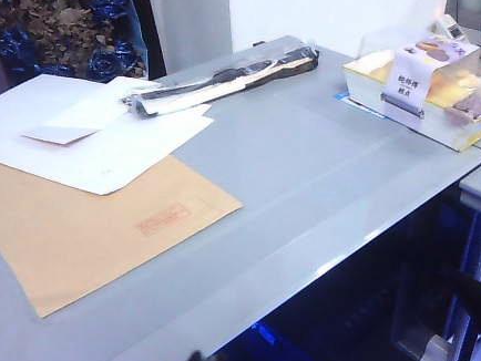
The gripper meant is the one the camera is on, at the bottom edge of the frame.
Q: Should the end effector go left or right so it's aligned with the brown envelope at (65, 239)?
A: Left.
Q: how far forward along the gripper's pointing direction is the brown envelope at (65, 239) relative to the finger tips
A: 0.197 meters.
